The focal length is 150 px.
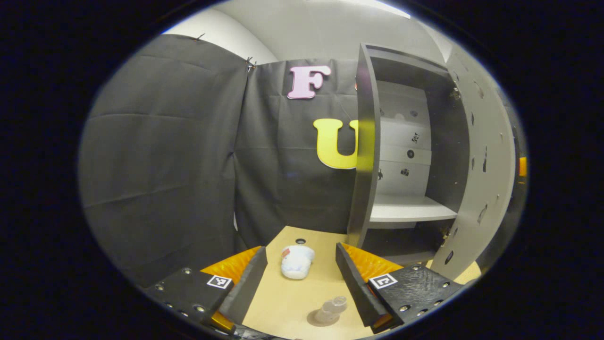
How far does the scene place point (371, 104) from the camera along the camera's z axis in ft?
1.113

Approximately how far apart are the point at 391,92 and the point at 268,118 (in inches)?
28.52

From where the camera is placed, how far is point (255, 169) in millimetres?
876

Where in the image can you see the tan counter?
(283, 302)

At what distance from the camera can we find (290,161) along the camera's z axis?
84.8 centimetres

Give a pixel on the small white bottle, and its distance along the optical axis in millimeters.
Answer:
(296,262), 451 millimeters

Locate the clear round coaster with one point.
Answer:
[325,314]

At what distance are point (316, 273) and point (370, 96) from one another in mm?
727

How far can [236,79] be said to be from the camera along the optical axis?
0.784 metres

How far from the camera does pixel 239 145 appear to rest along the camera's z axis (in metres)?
0.878

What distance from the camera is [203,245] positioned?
0.616 meters

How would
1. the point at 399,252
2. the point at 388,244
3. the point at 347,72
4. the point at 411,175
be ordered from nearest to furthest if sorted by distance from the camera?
the point at 399,252 → the point at 388,244 → the point at 411,175 → the point at 347,72

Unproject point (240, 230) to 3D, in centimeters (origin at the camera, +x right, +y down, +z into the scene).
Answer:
(-43.9, 47.0, 95.5)

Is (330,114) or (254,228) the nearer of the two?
(330,114)

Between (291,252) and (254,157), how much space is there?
625 millimetres

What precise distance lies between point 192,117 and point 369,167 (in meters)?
0.825

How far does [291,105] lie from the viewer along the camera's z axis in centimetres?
83.4

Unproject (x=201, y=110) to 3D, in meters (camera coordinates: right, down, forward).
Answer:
(-0.535, -0.378, 0.612)

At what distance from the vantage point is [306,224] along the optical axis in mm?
875

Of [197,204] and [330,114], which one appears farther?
[330,114]

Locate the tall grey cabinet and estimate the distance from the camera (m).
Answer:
(415, 141), 0.535 m
